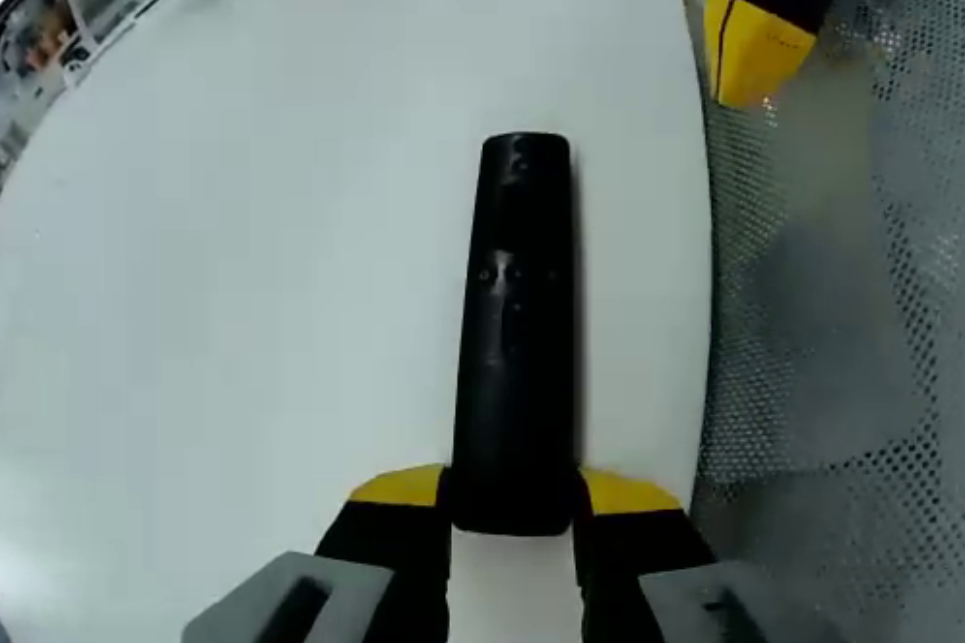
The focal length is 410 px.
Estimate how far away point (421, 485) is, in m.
0.089
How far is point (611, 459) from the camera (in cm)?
12.3
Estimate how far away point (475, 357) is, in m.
0.119
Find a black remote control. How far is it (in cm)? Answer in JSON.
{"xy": [512, 481], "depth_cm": 10.3}
